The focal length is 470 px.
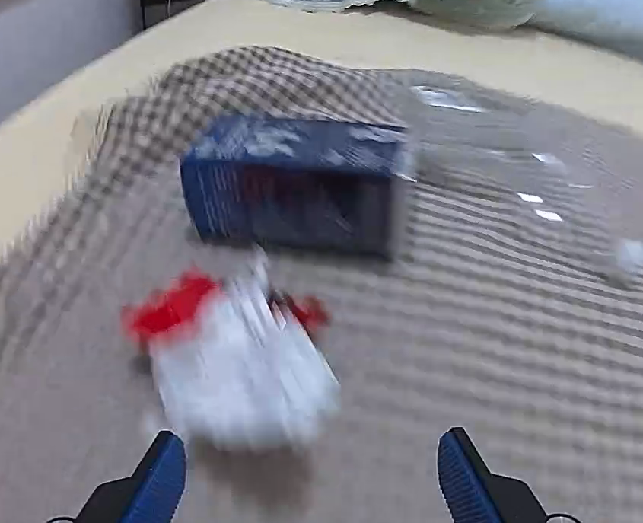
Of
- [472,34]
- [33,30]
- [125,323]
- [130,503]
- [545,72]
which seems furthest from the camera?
[33,30]

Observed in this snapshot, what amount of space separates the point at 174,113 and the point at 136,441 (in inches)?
10.64

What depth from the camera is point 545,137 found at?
1.439ft

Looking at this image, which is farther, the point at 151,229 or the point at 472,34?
the point at 472,34

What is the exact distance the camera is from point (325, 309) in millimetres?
250

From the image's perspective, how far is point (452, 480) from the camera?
0.328 ft

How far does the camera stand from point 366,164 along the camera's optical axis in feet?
0.80

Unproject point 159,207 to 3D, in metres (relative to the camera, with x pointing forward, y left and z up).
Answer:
(0.317, 0.114, 0.040)

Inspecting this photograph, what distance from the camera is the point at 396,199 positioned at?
250 mm

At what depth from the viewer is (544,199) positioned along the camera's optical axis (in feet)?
1.13

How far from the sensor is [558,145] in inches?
16.88

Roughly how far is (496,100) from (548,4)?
1.885 feet

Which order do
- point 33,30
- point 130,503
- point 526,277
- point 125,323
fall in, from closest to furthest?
1. point 130,503
2. point 125,323
3. point 526,277
4. point 33,30

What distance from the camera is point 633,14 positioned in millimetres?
780

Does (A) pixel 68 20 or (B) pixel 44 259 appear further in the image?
(A) pixel 68 20

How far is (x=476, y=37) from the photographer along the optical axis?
0.75 meters

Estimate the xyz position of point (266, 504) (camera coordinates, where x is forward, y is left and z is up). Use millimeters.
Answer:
(172, 23, -99)

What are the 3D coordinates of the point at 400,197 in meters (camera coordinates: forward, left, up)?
(0.249, -0.042, 0.035)

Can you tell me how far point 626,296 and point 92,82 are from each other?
25.50 inches

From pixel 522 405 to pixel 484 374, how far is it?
25 millimetres

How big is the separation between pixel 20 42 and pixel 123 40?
50.6cm

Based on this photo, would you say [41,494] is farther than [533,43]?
No

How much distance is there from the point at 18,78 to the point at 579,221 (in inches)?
54.52
